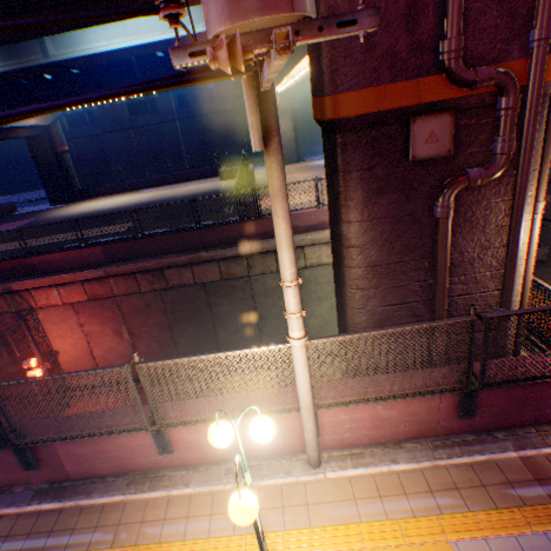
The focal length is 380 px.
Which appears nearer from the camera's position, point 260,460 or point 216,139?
point 260,460

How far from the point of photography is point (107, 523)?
5268mm

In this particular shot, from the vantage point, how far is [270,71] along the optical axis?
2020 millimetres

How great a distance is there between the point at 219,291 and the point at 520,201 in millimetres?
12326

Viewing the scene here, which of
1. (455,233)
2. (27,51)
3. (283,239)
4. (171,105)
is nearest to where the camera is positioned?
(283,239)

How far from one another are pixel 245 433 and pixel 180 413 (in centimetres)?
106

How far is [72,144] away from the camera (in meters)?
43.9

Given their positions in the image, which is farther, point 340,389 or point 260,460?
point 260,460

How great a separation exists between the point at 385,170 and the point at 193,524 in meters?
5.85

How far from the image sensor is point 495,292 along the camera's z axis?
6798 millimetres

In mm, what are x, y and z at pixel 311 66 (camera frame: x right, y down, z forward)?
(540, -3280, 6104)

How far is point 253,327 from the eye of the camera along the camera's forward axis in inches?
679

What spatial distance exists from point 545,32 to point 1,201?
59310 millimetres

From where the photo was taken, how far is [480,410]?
19.2 ft

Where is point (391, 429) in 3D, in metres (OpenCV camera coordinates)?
(1.78, 2.39, 5.91)

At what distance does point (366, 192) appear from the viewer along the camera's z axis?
5977mm

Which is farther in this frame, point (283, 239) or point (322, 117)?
point (322, 117)

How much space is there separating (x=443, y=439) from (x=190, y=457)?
13.1 feet

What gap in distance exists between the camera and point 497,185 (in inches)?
239

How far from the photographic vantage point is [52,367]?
17464 millimetres

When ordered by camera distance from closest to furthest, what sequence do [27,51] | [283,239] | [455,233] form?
[283,239] < [455,233] < [27,51]

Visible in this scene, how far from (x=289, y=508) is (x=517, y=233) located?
208 inches

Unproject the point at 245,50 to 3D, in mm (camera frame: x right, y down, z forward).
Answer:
(-126, -899, 1533)
